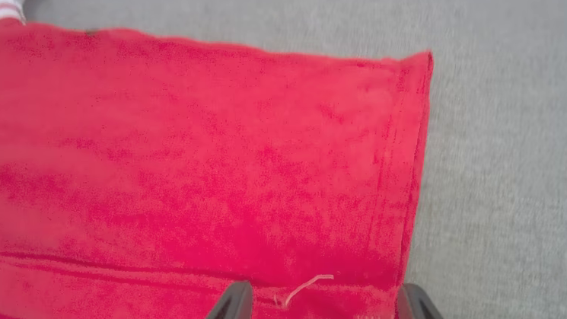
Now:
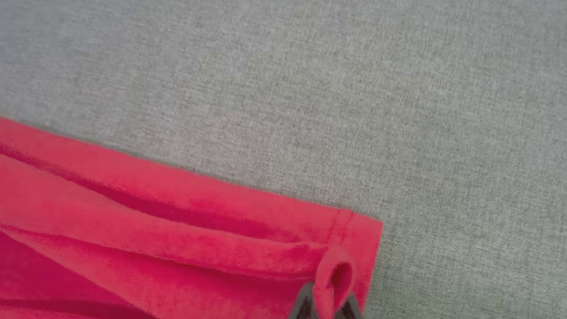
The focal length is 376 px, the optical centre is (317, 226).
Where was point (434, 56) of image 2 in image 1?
[448, 83]
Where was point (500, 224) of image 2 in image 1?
[511, 201]
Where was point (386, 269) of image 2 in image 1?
[427, 237]
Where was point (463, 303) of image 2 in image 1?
[488, 259]
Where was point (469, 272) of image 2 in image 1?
[491, 236]
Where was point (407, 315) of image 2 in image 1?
[447, 270]
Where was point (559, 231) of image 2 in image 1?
[557, 204]
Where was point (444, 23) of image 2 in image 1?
[452, 60]
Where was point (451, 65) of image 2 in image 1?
[461, 89]
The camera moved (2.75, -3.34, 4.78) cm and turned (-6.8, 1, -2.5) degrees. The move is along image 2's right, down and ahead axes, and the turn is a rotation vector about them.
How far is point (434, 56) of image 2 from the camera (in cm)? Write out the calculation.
Same point in image 1: (448, 83)
Lens distortion: small
Corrected for the turn = (448, 83) rotated by (6.8, -1, 2.5) degrees = (455, 37)
Parallax in x = 455 - 434 = 21 px
Pixels from centre = 455 - 317 = 138 px
Depth = (focal length * move right - pixels from centre * move ahead) / parallax = (376 * 2.75 - 138 * 4.78) / 21 = (1034 - 659.64) / 21 = 374.36 / 21 = 17.8 cm
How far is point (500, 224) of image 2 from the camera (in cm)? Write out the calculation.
Same point in image 1: (511, 201)
Lens distortion: small
Corrected for the turn = (511, 201) rotated by (6.8, -1, 2.5) degrees = (507, 165)
Parallax in y = 165 - 224 = -59 px
Pixels from centre = 165 - 226 = -61 px
Depth = (focal length * move down - pixels from centre * move ahead) / parallax = (376 * (-3.34) - (-61) * 4.78) / (-59) = (-1255.84 - (-291.58)) / (-59) = -964.26 / (-59) = 16.3 cm
